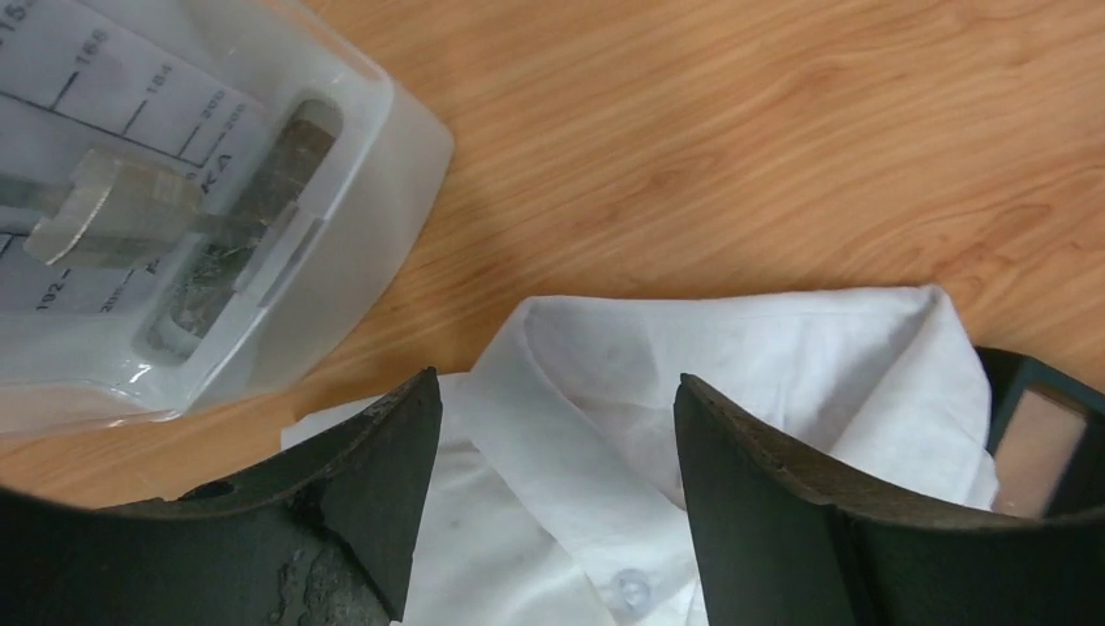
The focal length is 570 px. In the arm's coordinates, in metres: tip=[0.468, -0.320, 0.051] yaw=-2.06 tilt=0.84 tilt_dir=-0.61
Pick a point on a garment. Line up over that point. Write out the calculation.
Garment: pixel (554, 535)
Spot straight below the gripper: (552, 378)
Error right in the picture ≈ 0.003 m
Error up in the picture ≈ -0.050 m
Picture right, in the arm's axes = (cos(yaw), sin(yaw)) = (cos(-2.06), sin(-2.06)) = (-0.470, -0.883)
Picture up, in the arm's axes = (-sin(yaw), cos(yaw)) = (0.883, -0.470)
Move = error right × picture right + error up × picture up = 0.003 × (-0.470, -0.883) + (-0.050) × (0.883, -0.470) = (-0.046, 0.021) m
Goal = tip + move = (0.468, -0.320) + (-0.046, 0.021) = (0.422, -0.299) m
Distance to move = √((-0.046)² + 0.021²) = 0.051 m
Already lined up (within 0.02 m)? 0.051 ≥ 0.02, so no
